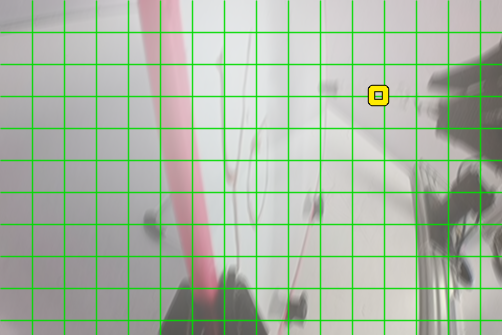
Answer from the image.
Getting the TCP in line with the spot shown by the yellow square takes 61 millimetres to the right and 48 millimetres up.
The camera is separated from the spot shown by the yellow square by 114 millimetres.
